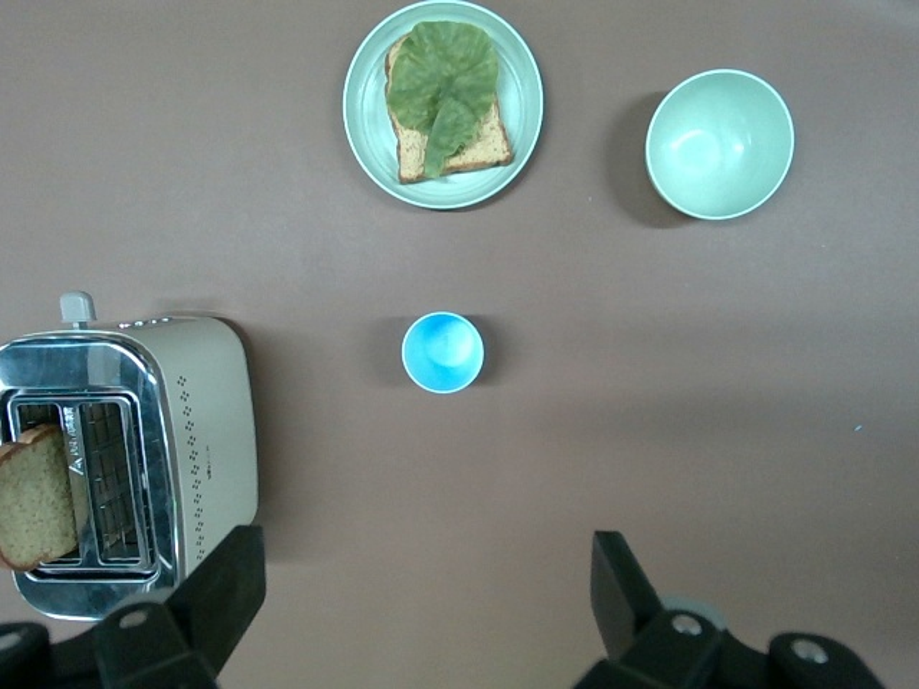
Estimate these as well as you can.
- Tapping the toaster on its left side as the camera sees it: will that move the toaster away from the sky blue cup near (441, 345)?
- No
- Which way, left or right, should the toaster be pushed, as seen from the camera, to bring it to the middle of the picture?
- Right
